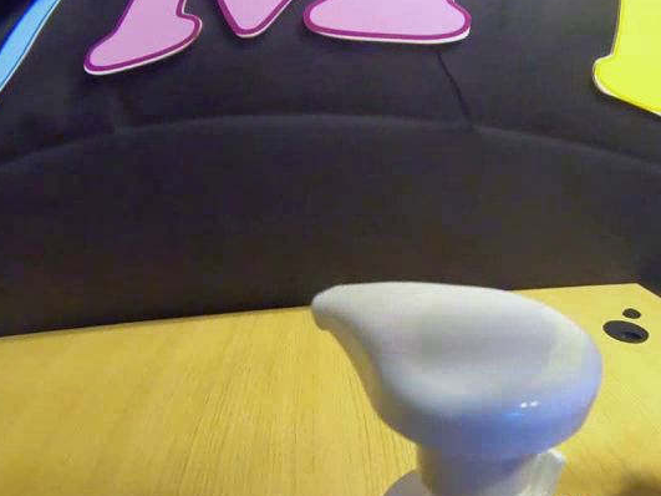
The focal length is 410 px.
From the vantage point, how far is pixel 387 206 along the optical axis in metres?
0.415

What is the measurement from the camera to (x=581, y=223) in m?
0.423

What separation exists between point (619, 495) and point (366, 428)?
0.211 metres

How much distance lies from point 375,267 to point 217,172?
0.210m

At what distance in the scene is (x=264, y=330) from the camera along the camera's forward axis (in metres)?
0.453

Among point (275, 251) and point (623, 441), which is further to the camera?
point (275, 251)

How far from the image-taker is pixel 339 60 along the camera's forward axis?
0.342m

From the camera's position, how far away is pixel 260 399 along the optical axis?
353 mm

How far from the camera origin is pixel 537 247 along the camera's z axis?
0.439 meters

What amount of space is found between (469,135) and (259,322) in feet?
1.065

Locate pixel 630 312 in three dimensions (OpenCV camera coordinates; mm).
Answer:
(379, 80, 408)

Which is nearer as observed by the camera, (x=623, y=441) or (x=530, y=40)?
(x=623, y=441)

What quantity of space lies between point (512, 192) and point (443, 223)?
0.278 feet

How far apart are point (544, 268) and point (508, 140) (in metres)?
0.197

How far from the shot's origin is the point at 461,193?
407 mm

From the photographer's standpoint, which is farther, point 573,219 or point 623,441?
point 573,219

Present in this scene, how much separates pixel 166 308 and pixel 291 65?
1.107 feet

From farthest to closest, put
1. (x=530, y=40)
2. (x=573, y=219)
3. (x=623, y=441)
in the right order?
1. (x=573, y=219)
2. (x=530, y=40)
3. (x=623, y=441)

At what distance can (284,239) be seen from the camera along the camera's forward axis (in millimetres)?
431

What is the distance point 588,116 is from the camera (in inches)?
14.17

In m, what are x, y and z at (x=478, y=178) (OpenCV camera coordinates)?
(0.148, -0.086, 0.399)

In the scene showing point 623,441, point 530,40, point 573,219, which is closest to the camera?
point 623,441

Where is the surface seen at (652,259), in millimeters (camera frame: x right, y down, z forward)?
(450, -4, 445)
